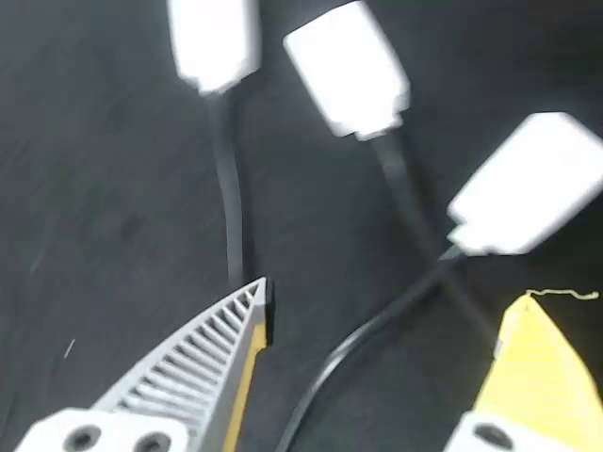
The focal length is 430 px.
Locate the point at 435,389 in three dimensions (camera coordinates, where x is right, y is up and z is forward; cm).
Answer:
(5.9, -6.8, 17.5)

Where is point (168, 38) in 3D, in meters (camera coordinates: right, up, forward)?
(-0.066, 0.098, 0.231)

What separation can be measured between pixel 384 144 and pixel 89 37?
0.589 ft

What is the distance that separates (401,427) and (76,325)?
0.543ft

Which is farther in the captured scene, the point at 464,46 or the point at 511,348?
the point at 464,46

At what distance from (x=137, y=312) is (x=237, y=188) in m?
0.080

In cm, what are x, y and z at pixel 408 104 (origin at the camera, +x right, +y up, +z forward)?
(5.3, 5.2, 19.3)

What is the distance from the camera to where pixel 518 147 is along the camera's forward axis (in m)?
0.164

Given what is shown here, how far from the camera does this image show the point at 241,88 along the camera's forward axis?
214 mm

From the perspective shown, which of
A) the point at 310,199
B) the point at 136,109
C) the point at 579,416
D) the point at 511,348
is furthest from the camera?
the point at 136,109

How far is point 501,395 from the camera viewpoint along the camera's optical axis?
0.293 feet

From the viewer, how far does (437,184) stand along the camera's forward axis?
0.186 metres

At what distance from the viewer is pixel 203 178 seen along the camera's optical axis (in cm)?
21.4

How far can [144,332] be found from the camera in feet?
0.694

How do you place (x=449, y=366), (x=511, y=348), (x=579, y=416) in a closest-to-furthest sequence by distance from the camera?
(x=579, y=416), (x=511, y=348), (x=449, y=366)

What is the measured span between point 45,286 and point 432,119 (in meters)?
0.214

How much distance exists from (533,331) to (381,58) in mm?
134

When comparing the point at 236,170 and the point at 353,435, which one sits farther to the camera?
the point at 236,170

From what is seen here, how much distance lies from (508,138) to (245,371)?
14.6 centimetres

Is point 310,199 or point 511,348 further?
point 310,199

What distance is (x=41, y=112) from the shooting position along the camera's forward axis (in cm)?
24.7

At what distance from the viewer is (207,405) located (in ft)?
0.272

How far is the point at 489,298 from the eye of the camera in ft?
0.575
